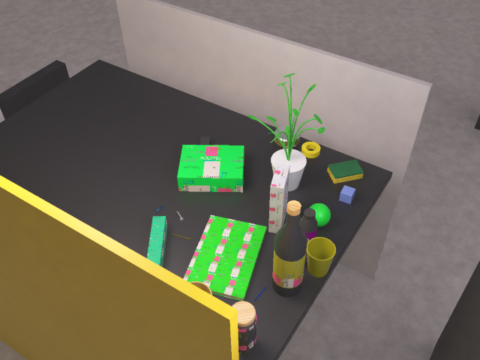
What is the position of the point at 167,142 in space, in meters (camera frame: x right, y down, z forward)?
(-0.244, -0.125, 1.724)

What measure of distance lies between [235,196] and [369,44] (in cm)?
254.8

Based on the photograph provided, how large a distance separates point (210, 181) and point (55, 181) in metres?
0.495

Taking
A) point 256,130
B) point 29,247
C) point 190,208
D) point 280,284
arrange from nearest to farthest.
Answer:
point 29,247 → point 280,284 → point 190,208 → point 256,130

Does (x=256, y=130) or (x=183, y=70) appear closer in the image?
(x=256, y=130)

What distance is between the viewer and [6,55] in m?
3.630

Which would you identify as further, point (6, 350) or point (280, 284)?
point (6, 350)

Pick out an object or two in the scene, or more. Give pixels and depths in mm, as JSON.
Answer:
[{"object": "cup", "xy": [319, 252], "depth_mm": 1343}]

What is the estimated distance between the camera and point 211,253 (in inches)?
53.99

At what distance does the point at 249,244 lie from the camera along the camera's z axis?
1.393 m

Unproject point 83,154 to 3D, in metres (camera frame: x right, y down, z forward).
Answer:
(-0.516, -0.085, 1.689)

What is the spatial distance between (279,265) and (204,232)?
29.2 cm

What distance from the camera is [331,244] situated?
1.305 m

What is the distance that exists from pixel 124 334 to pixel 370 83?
1083 mm

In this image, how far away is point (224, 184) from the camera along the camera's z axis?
5.030 ft

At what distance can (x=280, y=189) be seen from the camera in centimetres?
131.1

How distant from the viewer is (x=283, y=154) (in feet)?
5.032

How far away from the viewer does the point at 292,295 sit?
50.61 inches
